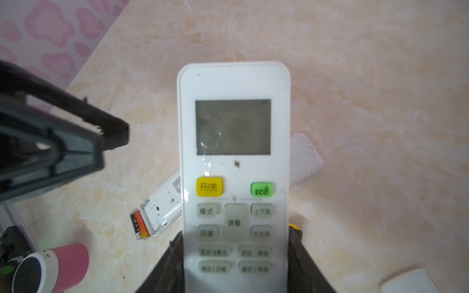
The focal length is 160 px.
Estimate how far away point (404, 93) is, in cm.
22.0
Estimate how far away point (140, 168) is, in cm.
29.5
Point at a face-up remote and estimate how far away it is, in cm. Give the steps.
Position in the image: (233, 98)
Edge pixels: (181, 177), (288, 177)
Size in the image = 288 - 181 = 107 px
Real size ~ 5.2 cm
Depth = focal length * real size / size in the image = 160 * 5.2 / 107 = 7.8 cm
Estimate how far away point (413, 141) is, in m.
0.204
